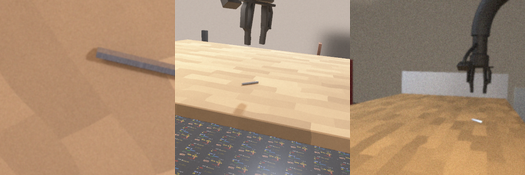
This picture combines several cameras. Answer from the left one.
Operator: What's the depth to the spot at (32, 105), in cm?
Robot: That's 23.6 centimetres.
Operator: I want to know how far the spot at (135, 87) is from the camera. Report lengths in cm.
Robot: The camera is 22.1 centimetres from the spot at (135, 87).
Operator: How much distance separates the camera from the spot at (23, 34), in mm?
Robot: The spot at (23, 34) sits about 215 millimetres away.
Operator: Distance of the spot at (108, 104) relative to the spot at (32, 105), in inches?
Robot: The distance is about 1.8 inches.
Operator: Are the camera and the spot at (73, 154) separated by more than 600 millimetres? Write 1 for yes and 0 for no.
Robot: 0
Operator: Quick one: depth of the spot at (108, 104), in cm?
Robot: That's 22.8 centimetres.
